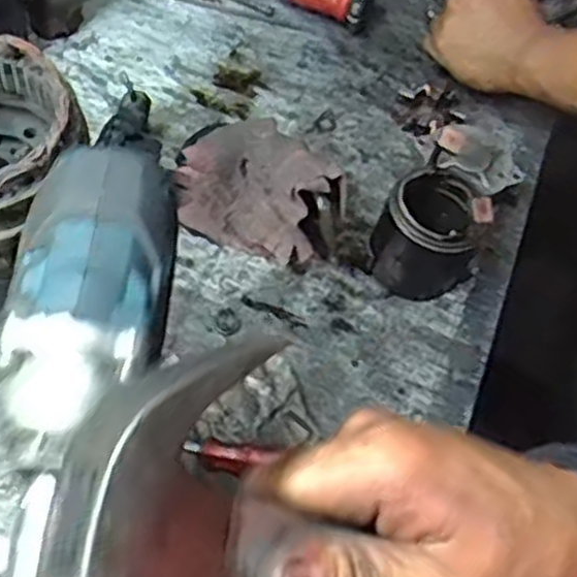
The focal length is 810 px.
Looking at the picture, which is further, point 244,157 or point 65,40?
point 65,40

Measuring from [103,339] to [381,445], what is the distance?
0.101m

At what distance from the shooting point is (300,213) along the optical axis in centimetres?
65.0

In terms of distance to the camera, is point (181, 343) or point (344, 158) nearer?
point (181, 343)

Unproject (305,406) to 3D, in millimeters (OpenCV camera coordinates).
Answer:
(12, 89, 630)

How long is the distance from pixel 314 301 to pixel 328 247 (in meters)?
0.051

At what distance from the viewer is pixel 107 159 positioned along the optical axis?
31.6 centimetres

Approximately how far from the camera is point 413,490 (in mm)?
269

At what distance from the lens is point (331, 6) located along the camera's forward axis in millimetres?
850

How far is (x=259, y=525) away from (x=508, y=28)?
24.02 inches

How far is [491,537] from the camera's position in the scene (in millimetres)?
268

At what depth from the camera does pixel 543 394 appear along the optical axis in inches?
61.58

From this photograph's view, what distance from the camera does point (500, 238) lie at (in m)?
0.754

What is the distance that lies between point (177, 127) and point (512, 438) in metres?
1.080

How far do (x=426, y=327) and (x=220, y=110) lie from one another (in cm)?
28.9

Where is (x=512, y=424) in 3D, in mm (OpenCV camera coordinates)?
(417, 252, 1598)

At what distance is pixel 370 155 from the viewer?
78.3cm

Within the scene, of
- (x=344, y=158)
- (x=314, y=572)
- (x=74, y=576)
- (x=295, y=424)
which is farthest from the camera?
(x=344, y=158)

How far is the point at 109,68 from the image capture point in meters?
0.790

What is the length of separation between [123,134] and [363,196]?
0.237 m

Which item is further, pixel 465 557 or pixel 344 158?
pixel 344 158

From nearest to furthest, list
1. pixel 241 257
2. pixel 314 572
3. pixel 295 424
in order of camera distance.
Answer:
pixel 314 572
pixel 295 424
pixel 241 257

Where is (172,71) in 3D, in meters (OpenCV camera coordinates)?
(-0.117, -0.221, 0.800)
